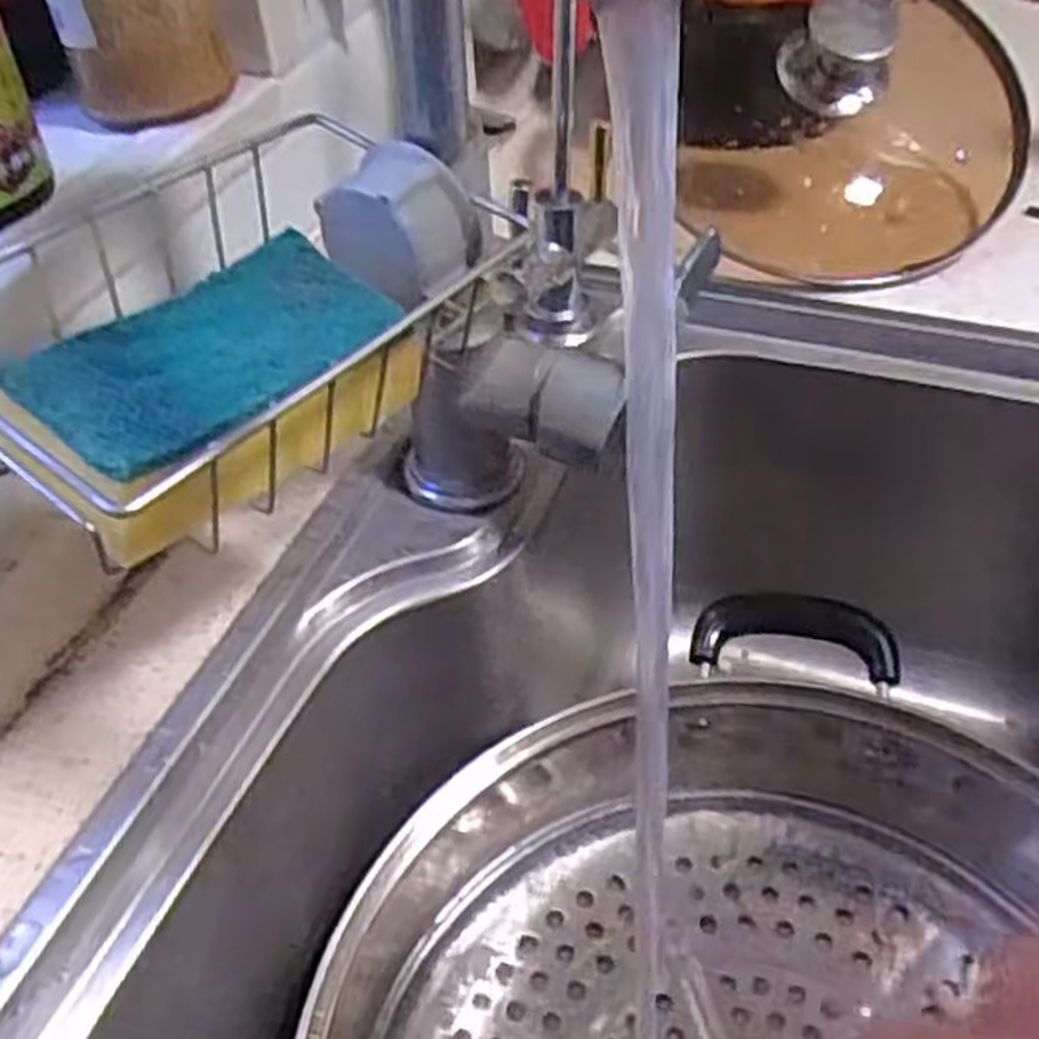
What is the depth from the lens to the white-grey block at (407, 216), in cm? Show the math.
Edges: (359, 164), (462, 274)
Physical size parallel to the image plane ≈ 5.0 cm
Size in the image = sqrt((462 - 359)^2 + (274 - 164)^2) = 151 px
Focal length ≈ 1090 px
Depth = focal length * physical size / size in the image = 1090 * 5.0 / 151 = 36.1 cm
